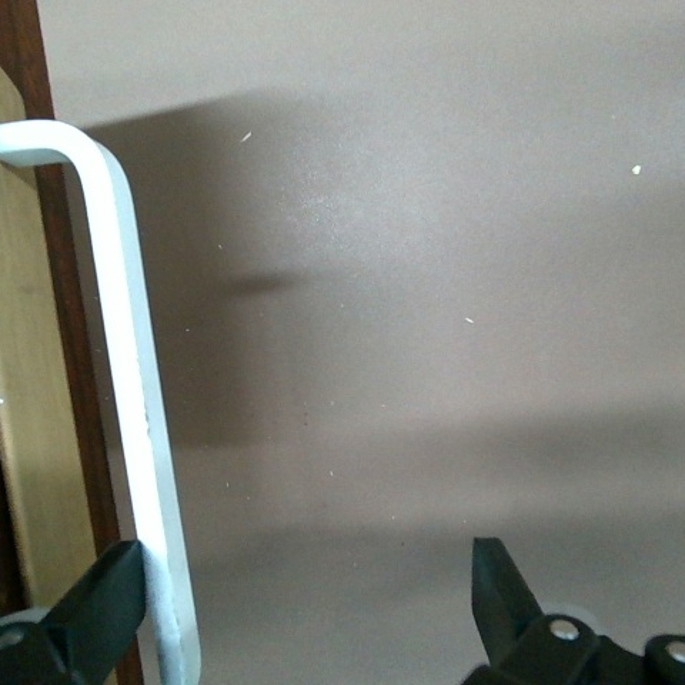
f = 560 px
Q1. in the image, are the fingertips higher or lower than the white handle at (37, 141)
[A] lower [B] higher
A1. [A] lower

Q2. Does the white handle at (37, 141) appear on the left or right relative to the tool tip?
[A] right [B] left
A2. [B] left

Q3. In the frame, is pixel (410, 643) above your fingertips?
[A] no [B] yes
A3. [A] no

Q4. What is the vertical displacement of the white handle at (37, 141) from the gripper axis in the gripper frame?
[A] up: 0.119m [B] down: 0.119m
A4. [A] up: 0.119m

